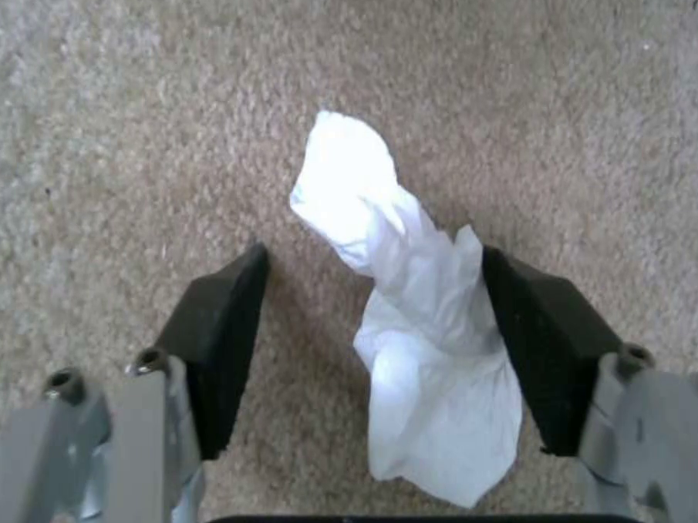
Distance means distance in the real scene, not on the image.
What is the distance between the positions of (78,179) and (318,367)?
10.1cm

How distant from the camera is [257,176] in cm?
14.2

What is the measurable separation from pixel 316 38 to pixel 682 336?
19.1cm

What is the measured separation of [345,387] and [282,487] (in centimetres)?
3.6

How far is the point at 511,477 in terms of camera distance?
15.6cm

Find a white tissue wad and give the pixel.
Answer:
(408,314)

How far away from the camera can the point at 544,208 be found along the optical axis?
0.162m

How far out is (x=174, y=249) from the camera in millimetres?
136

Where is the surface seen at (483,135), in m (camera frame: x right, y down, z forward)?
(0.057, -0.040, 0.158)

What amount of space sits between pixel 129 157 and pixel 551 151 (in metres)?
0.170

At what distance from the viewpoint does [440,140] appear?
15.5 centimetres

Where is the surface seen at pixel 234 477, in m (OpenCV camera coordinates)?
(-0.042, 0.060, 0.137)

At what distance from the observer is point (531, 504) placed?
15.8cm

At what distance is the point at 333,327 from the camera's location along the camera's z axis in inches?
5.80

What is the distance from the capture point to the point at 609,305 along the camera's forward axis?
16.5 centimetres
